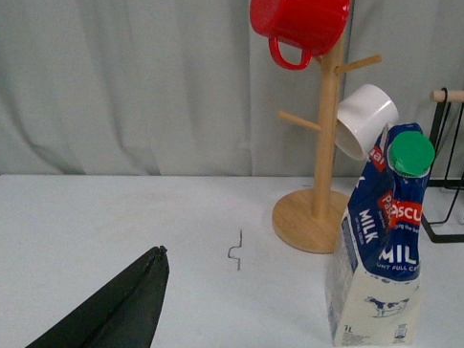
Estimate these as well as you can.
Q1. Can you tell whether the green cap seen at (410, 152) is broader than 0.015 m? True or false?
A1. true

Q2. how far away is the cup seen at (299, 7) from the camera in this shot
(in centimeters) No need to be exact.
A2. 32 cm

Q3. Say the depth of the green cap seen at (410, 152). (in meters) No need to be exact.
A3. 0.26 m

